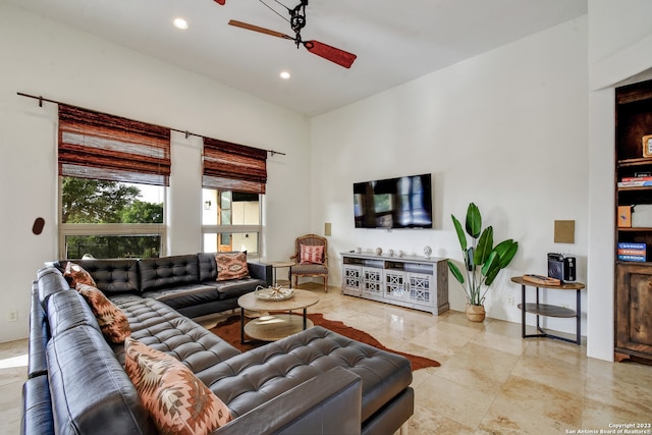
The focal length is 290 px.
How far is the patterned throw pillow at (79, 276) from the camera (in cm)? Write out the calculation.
Edges: (63, 276), (91, 276)
Real span ≈ 23.7 cm
Span in the image = 91 − 63 = 28 px
Distance = focal length × real span ÷ span in the image = 290 × 23.7 ÷ 28 = 245.5 cm
